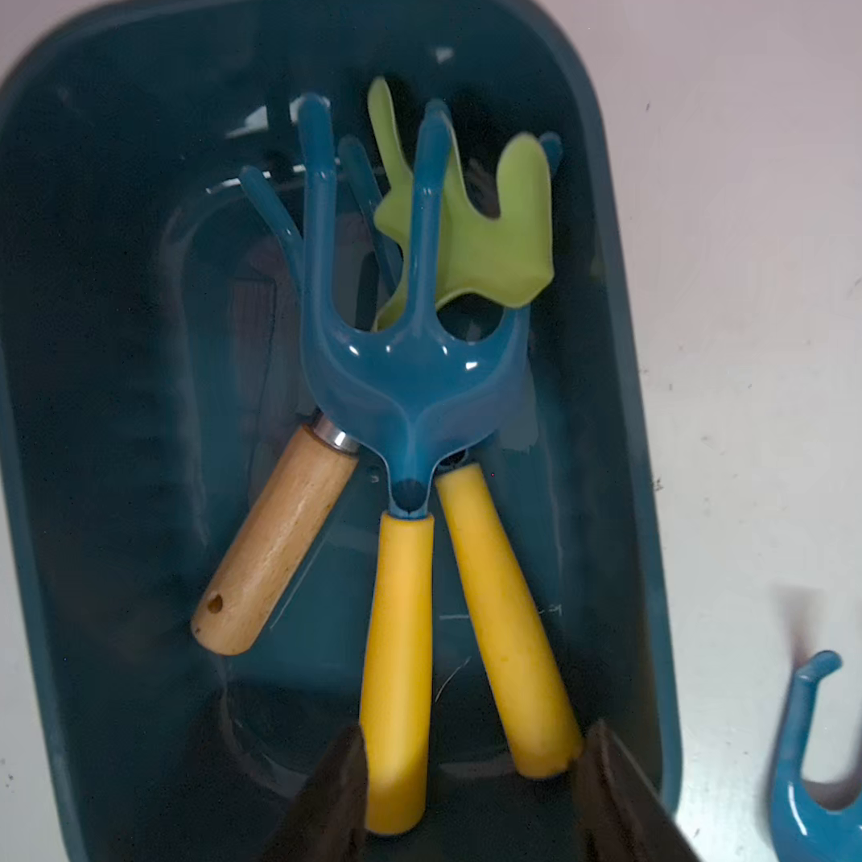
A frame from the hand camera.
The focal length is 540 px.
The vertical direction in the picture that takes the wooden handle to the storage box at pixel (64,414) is up.
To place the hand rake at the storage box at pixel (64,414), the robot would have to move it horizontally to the left in the image.
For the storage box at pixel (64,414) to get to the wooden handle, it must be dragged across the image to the right.
